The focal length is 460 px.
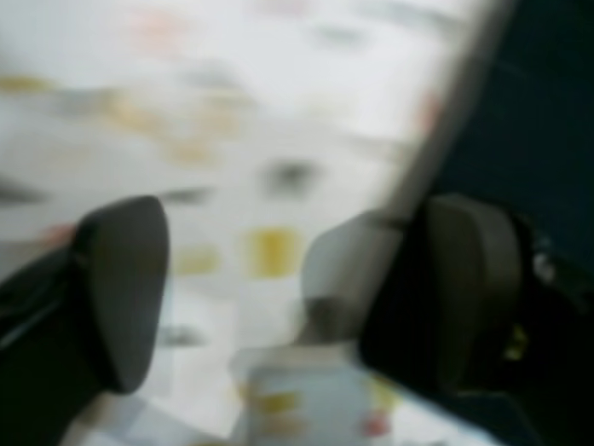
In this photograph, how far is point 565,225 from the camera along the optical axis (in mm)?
122

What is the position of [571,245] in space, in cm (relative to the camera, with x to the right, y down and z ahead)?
(7.3, 0.6, 12.2)

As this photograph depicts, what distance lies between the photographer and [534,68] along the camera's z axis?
0.132m

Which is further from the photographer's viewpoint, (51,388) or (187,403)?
(187,403)

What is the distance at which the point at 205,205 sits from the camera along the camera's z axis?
0.125 meters

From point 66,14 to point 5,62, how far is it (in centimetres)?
1.9

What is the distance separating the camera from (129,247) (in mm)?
91

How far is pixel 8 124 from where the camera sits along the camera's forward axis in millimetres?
118

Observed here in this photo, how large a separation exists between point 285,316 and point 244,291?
0.045 feet

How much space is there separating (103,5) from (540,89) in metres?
0.119

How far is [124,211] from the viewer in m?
0.090

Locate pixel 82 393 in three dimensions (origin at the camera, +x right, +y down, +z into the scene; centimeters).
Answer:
(-3.8, 3.0, 8.1)

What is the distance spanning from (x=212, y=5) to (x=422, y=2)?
5.6 centimetres

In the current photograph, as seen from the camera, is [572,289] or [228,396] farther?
[228,396]

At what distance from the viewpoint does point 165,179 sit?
0.406 feet

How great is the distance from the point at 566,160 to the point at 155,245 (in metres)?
0.111

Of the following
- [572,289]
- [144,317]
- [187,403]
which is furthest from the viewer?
[187,403]

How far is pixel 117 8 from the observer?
0.120 m

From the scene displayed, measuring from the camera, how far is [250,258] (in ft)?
0.417

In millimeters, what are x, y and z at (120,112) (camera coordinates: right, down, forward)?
(-45, -28, 121)

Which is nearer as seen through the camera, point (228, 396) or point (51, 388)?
point (51, 388)

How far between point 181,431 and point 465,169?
107 millimetres

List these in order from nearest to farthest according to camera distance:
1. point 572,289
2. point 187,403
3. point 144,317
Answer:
point 572,289 < point 144,317 < point 187,403
